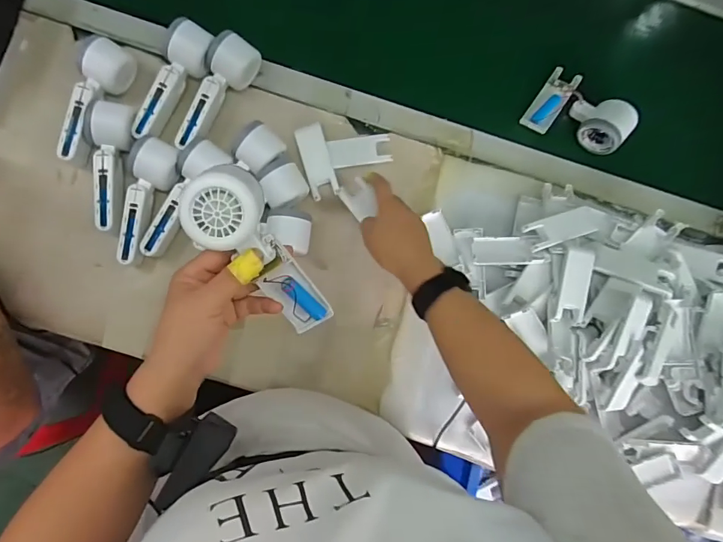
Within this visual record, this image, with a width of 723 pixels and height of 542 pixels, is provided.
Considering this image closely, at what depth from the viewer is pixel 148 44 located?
584 mm

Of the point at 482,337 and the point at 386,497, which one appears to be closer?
the point at 386,497

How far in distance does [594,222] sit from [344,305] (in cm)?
34.8

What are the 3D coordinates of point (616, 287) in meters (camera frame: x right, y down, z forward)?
(0.319, 0.021, 0.603)

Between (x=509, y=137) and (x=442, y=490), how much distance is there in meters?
0.527

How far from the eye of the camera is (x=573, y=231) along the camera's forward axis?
620mm

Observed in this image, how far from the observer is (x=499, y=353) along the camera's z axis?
42.5cm

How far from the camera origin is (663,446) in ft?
2.104

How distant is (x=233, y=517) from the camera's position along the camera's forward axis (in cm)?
23.6

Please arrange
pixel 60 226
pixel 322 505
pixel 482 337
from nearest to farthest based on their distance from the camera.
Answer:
pixel 322 505
pixel 482 337
pixel 60 226

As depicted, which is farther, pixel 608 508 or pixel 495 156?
pixel 495 156

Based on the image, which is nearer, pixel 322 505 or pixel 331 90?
pixel 322 505

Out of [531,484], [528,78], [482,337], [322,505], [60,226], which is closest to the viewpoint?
[322,505]

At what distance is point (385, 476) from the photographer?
0.275 metres

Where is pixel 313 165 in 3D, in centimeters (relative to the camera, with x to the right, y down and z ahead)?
(-6.8, -14.6, 61.1)

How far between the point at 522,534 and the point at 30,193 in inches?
25.97

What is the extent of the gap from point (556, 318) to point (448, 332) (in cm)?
22.1

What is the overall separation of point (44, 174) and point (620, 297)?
765 millimetres

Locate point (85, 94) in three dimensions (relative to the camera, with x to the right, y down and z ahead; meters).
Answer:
(-0.351, -0.225, 0.530)

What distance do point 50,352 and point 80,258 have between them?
0.728 ft

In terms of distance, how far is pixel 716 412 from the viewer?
2.051 ft

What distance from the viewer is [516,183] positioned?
65.0 centimetres

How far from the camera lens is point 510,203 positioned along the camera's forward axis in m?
0.650
